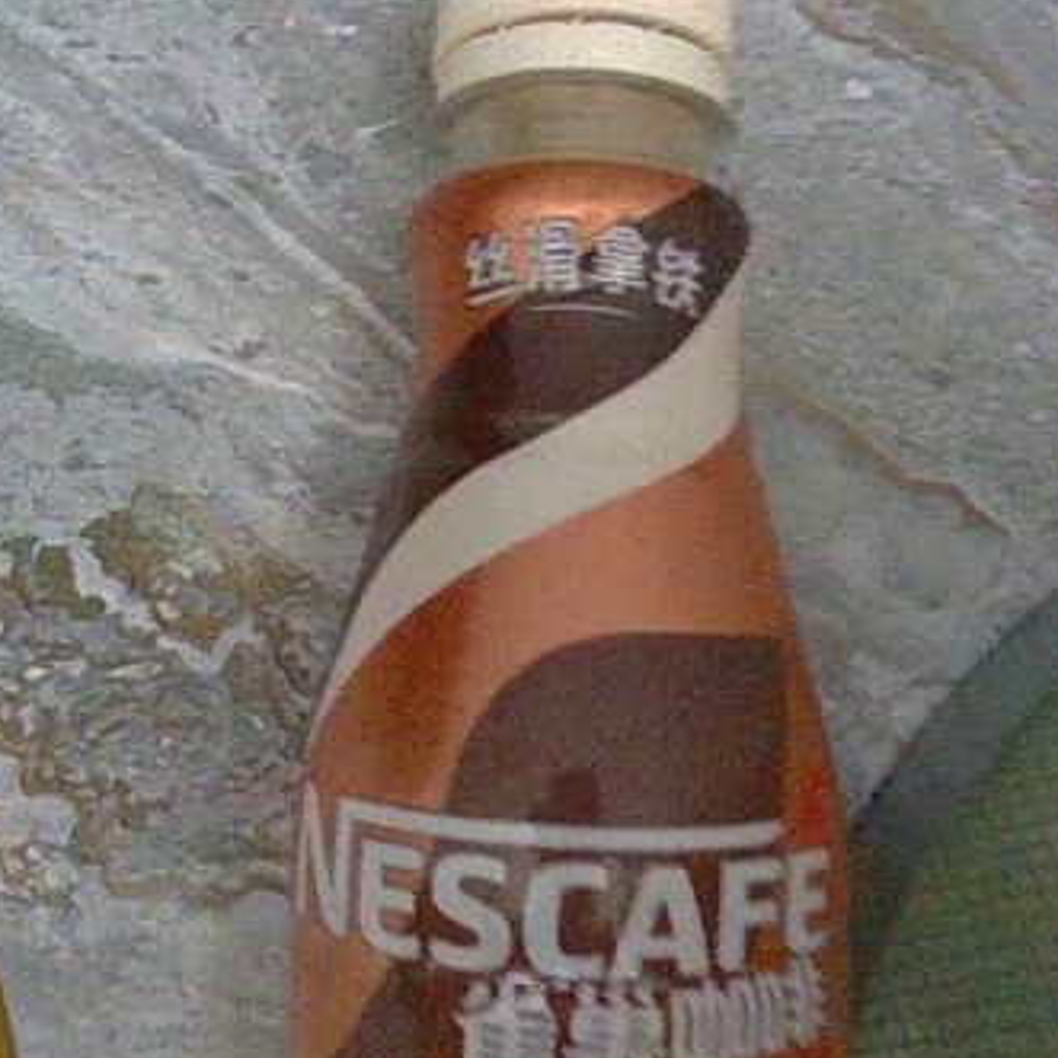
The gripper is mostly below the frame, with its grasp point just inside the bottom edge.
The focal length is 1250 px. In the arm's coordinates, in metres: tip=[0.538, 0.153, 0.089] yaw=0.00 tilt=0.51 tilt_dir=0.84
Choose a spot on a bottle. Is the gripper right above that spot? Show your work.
Bottle: pixel (573, 938)
Spot straight below the gripper: (510, 955)
Offset right in the picture ≈ 0.005 m
Offset up in the picture ≈ 0.001 m
Picture right, in the arm's axes = (cos(yaw), sin(yaw)) = (cos(0.00), sin(0.00)) = (1.000, 0.000)
Picture up, in the arm's axes = (-sin(yaw), cos(yaw)) = (0.000, 1.000)
Move = offset right * picture right + offset up * picture up = 0.005 * (1.000, 0.000) + 0.001 * (0.000, 1.000) = (0.005, 0.001) m
Goal = tip + move = (0.538, 0.153) + (0.005, 0.001) = (0.543, 0.154) m
Distance to move = sqrt(0.005^2 + 0.001^2) = 0.005 m
Lined up (within 0.02 m)? 0.005 < 0.02, so yes
